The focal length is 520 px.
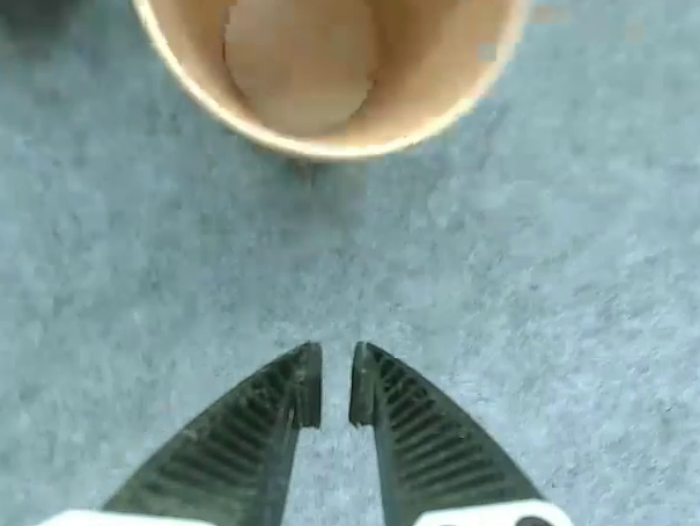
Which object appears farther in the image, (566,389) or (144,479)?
(566,389)

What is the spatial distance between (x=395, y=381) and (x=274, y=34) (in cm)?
13.1

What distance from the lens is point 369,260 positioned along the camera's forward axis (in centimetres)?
20.2

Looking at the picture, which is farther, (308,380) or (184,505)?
(308,380)

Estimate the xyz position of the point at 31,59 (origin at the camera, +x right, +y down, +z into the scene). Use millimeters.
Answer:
(-104, -66, 170)

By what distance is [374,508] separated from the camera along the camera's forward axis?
225 millimetres

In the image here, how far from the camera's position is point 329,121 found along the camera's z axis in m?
0.191

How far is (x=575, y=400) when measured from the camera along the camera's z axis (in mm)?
231

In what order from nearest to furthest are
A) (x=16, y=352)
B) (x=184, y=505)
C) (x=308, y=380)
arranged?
(x=184, y=505)
(x=308, y=380)
(x=16, y=352)

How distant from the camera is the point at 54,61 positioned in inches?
6.75

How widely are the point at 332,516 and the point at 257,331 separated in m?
0.088

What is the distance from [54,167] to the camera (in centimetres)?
17.7

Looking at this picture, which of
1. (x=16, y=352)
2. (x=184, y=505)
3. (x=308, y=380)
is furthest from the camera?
(x=16, y=352)

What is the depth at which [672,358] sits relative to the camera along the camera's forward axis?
239 mm

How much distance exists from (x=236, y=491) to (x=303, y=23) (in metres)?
0.157

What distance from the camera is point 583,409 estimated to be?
0.233 metres

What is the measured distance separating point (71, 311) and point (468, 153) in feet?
0.513

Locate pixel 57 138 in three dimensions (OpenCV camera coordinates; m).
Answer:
(-0.098, -0.042, 0.175)

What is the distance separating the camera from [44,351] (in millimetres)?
186

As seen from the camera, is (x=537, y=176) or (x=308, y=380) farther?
(x=537, y=176)

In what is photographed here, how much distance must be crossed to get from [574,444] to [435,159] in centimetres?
14.1

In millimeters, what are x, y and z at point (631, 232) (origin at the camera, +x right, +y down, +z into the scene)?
(118, -13, 223)

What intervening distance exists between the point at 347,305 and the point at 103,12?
0.431 feet
